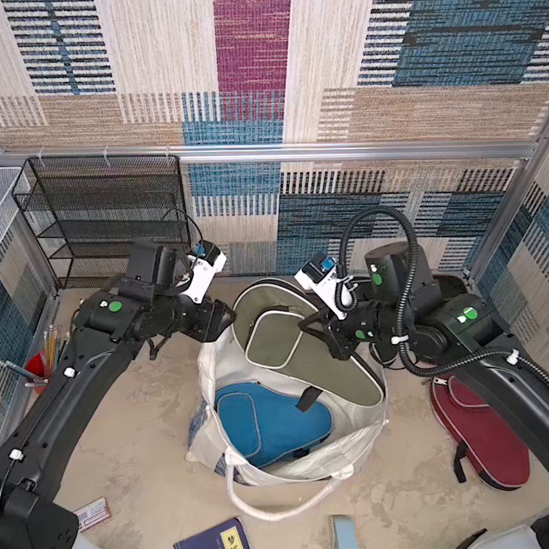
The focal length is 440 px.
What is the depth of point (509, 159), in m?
1.003
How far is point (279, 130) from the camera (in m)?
0.941
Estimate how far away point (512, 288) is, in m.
1.103
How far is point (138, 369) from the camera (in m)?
1.049
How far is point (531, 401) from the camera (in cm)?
44.4
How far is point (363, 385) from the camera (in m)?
0.683
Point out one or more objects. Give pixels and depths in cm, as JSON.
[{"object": "black wire mesh shelf", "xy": [78, 201], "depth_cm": 107.5}]
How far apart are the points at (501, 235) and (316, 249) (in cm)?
46.9
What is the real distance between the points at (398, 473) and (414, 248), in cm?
55.6
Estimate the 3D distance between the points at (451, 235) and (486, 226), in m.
0.085
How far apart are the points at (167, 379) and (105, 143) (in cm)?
54.0
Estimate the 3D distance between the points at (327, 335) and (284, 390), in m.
0.388
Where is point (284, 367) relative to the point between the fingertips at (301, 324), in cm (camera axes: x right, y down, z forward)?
-2.2, 7.6, 6.7
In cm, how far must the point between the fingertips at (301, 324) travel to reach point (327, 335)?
10.7
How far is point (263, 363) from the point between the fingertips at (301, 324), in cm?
11.0
